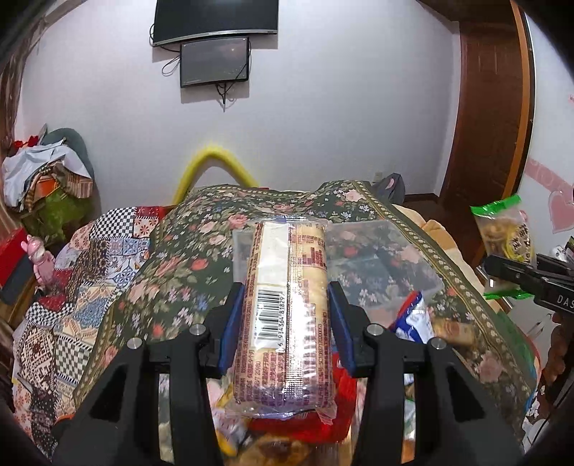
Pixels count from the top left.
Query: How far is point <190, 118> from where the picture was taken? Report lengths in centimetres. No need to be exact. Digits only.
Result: 111
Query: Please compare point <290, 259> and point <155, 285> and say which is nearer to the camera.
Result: point <290, 259>
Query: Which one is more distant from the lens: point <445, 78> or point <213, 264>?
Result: point <445, 78>
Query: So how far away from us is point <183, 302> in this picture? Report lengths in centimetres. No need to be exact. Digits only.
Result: 28
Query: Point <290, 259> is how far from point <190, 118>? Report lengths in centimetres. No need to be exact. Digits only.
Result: 135
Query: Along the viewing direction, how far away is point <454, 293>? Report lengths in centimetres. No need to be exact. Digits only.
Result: 29
